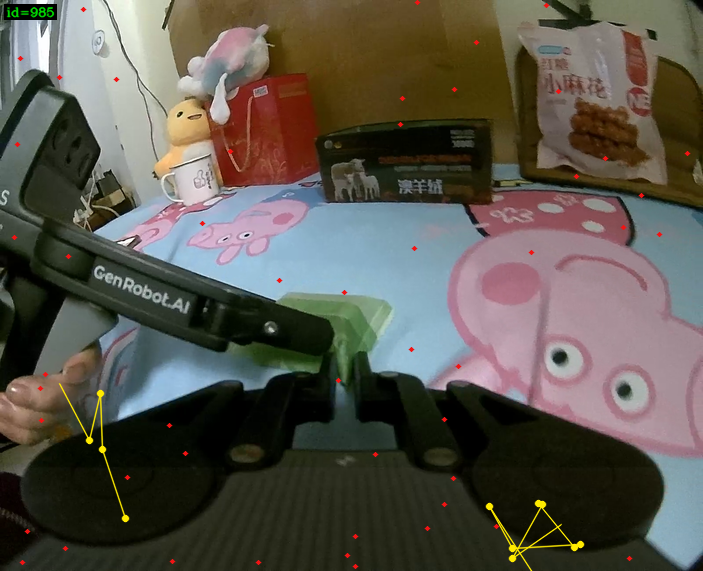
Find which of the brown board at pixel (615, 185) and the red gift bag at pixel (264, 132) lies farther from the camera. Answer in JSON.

{"result": "red gift bag"}

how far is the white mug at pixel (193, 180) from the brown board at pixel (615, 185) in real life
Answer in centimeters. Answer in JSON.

{"result_cm": 68}

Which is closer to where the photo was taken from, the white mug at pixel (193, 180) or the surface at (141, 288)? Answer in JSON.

{"result": "surface at (141, 288)"}

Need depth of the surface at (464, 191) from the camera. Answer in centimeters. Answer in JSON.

{"result_cm": 31}

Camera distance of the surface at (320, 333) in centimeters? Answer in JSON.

{"result_cm": 13}

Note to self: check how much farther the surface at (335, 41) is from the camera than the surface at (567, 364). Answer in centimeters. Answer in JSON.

{"result_cm": 34}

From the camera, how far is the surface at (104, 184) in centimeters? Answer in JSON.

{"result_cm": 72}

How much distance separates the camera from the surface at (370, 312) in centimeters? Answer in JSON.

{"result_cm": 16}

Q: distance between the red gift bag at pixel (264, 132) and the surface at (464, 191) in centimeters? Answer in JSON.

{"result_cm": 37}

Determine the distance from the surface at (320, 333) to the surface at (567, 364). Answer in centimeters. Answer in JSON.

{"result_cm": 13}

